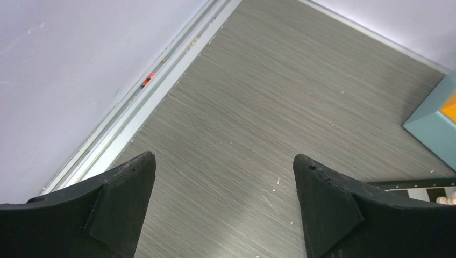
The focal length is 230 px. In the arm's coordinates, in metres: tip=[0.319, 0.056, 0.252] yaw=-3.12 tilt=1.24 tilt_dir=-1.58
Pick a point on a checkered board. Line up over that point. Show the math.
Checkered board: at (425, 190)
Where the gripper would land: (215, 194)
Error right in the image ≈ 0.338 m
Error up in the image ≈ 0.004 m
Image right, in the arm's axes = (cos(yaw), sin(yaw)) = (cos(-3.12), sin(-3.12)) = (-1.000, -0.022)
Image up, in the arm's axes = (-sin(yaw), cos(yaw)) = (0.022, -1.000)
Move = error right × image right + error up × image up = 0.338 × (-1.000, -0.022) + 0.004 × (0.022, -1.000) = (-0.338, -0.011) m
Goal = tip + move = (0.319, 0.056) + (-0.338, -0.011) = (-0.019, 0.045) m
Length of the move = √((-0.338)² + (-0.011)²) = 0.338 m
Lined up to begin with (within 0.02 m)? 0.338 ≥ 0.02, so no
